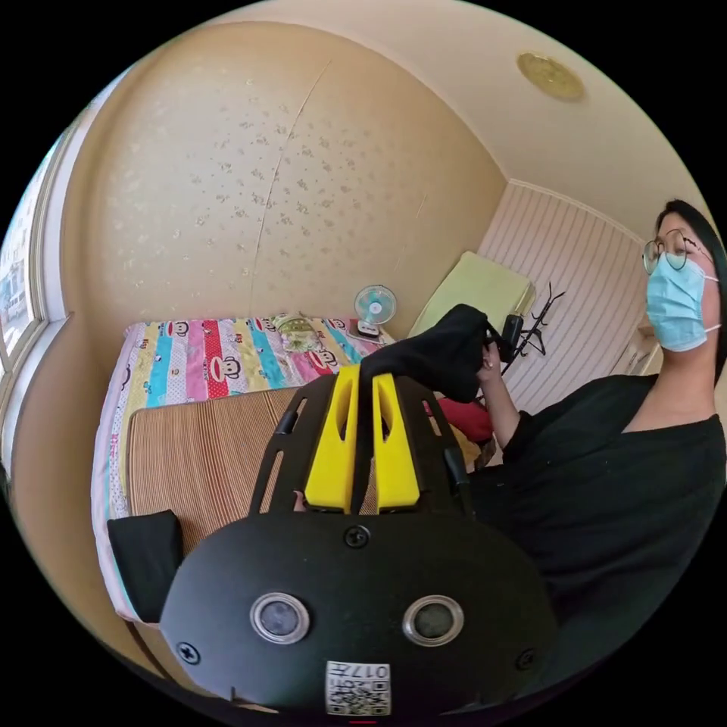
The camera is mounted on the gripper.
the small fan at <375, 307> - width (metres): 0.355
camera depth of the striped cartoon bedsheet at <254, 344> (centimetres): 137.5
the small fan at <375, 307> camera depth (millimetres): 1876
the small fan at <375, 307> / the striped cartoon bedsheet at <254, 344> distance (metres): 1.077
